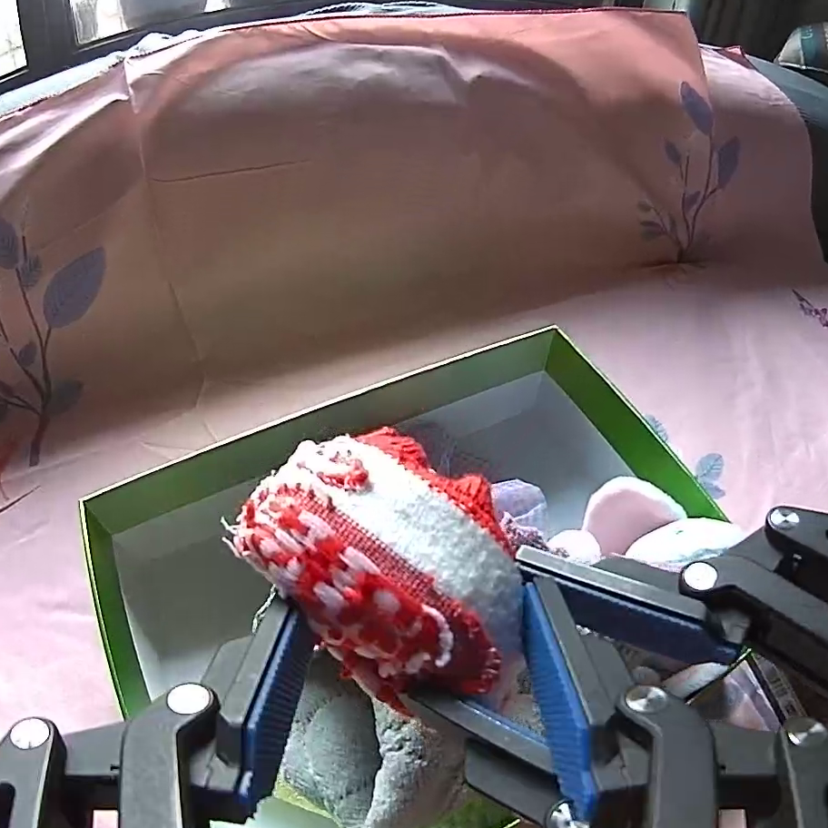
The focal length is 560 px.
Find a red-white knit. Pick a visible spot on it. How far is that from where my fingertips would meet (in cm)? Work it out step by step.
Where the fingertips would meet: pixel (423, 598), depth ≈ 13.1 cm
Red-white knit: pixel (394, 557), depth ≈ 10.4 cm
Forward = object depth − fingertip depth = 10.4 − 13.1 = -2.7 cm
Right of the fingertips ≈ -0.5 cm
Down from the fingertips ≈ -1.5 cm
Total distance = √(forward² + right² + down²) = √((-2.7)² + (-0.5)² + (-1.5)²) = 3.1 cm
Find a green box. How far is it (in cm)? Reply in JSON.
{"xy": [525, 406], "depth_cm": 34.7}
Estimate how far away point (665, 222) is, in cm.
46.5
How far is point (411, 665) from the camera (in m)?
0.10
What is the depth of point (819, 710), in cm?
21.0
